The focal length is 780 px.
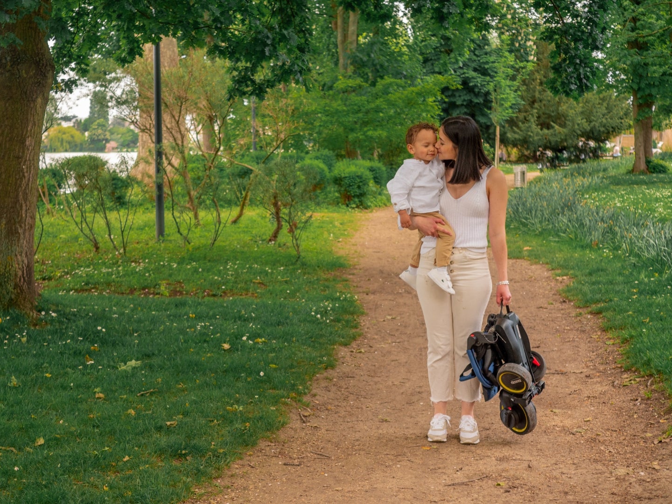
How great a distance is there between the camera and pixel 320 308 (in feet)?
28.9

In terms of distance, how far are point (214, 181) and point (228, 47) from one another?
3.46 meters

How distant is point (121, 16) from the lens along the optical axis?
815cm

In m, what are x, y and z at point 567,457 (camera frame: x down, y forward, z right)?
(1.21, 4.51, 1.36)

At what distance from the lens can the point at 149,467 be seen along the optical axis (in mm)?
4178

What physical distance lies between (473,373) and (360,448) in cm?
93

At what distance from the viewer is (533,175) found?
122 ft

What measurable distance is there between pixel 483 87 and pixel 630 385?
105 feet

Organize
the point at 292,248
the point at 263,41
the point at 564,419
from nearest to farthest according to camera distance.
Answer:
the point at 564,419 < the point at 263,41 < the point at 292,248

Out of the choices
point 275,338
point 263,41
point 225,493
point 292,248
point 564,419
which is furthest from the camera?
point 292,248

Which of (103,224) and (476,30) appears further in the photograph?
(103,224)

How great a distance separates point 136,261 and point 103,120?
649 cm

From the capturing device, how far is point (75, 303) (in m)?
8.53

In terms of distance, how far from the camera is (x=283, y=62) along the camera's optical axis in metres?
9.23

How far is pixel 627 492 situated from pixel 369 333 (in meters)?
4.44

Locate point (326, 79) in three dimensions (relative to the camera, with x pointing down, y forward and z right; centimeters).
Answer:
(-545, 2458, -30)

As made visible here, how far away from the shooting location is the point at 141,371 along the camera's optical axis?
6034mm

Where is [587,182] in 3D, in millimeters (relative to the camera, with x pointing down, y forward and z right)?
(-2183, 24000, 7862)

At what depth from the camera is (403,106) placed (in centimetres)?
2423

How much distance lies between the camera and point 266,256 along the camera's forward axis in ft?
41.1

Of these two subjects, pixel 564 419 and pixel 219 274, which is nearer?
pixel 564 419

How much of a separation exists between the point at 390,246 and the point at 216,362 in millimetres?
8926

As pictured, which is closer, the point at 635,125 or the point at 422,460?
the point at 422,460
